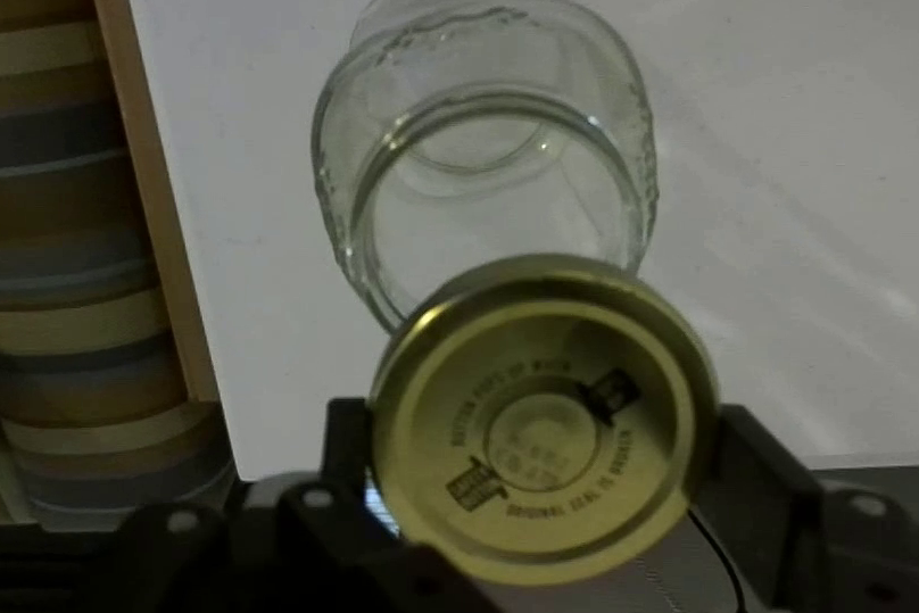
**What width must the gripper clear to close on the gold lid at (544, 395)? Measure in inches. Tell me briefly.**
Width-wise, the gold lid at (544, 395) comes in at 2.5 in.

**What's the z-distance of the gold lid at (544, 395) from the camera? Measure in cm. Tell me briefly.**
The camera is separated from the gold lid at (544, 395) by 15.3 cm.

